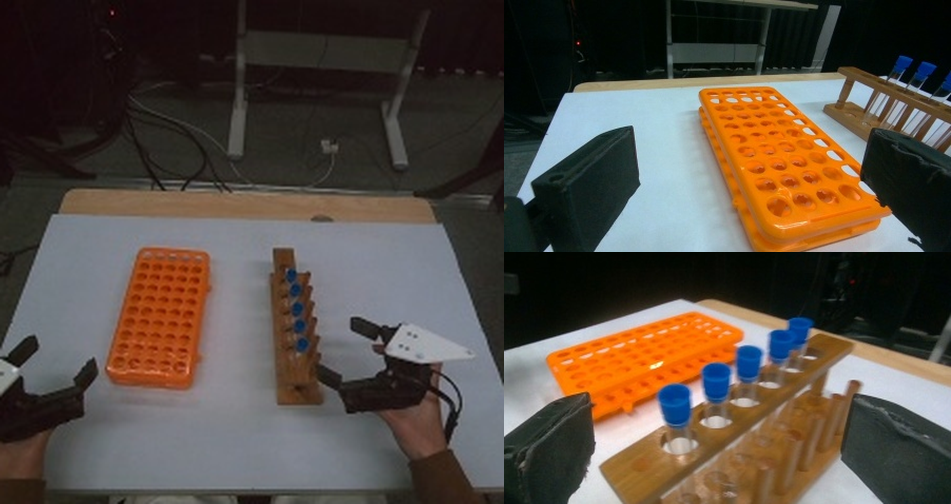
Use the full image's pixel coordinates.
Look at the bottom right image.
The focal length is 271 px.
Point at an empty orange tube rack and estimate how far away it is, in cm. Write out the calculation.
Location: (645, 358)
Endpoints: (563, 391), (742, 336)
Apparent size = √((742 − 563)² + (391 − 336)²) = 187 px
True size ≈ 23.4 cm
Distance = focal length × true size ÷ apparent size = 271 × 23.4 ÷ 187 = 33.9 cm
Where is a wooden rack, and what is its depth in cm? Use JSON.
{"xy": [725, 446], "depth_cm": 16.2}
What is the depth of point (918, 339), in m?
1.737
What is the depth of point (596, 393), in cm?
27.9
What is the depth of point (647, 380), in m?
0.327
